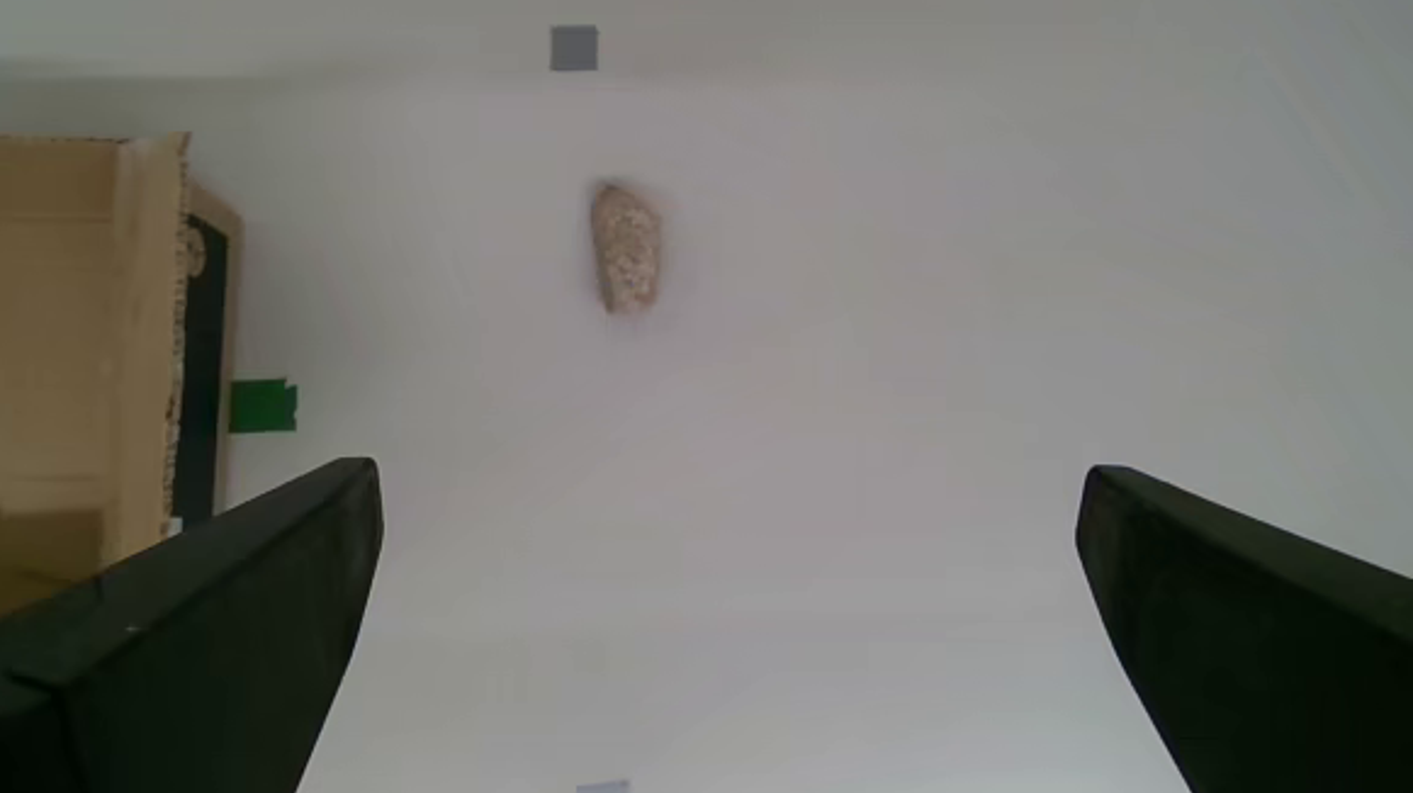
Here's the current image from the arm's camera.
how long is the rock actually, not in the image
0.062 m
